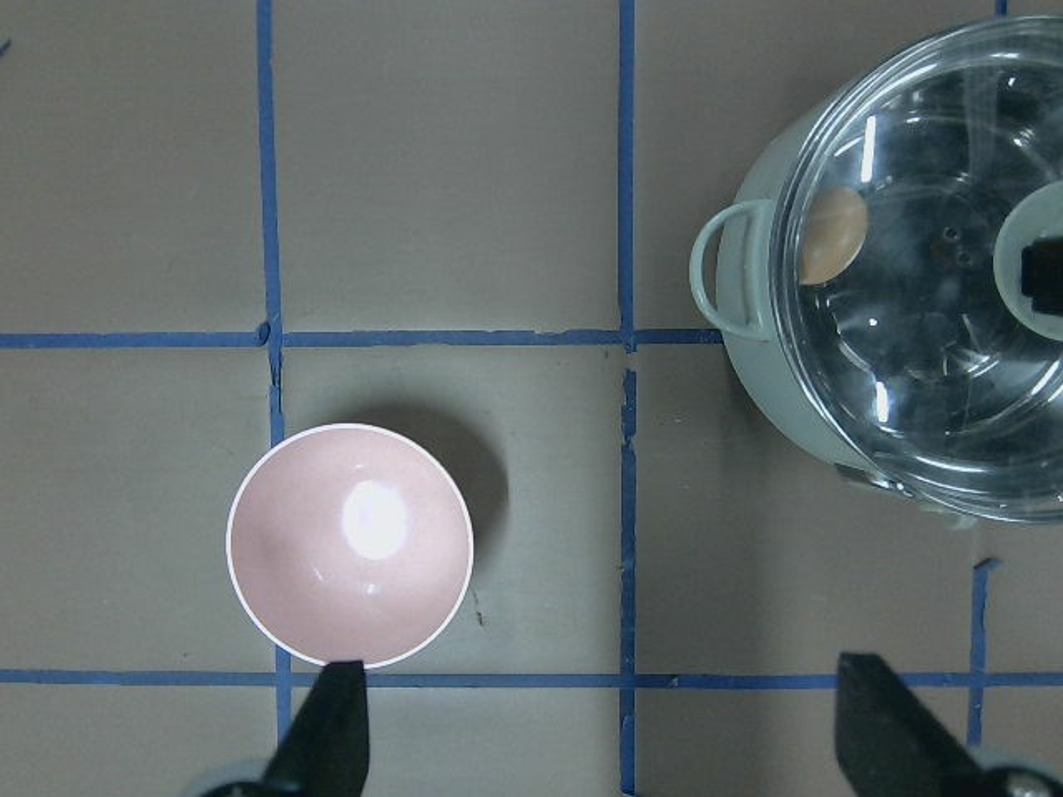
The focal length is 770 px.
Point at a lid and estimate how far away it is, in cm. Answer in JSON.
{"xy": [917, 269], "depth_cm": 46.7}
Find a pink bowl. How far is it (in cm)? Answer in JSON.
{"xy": [349, 540], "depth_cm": 52.2}
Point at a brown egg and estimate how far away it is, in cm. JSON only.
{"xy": [836, 228], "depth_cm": 43.6}
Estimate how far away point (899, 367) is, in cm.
47.0
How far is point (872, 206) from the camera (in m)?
0.46
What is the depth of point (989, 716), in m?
0.53
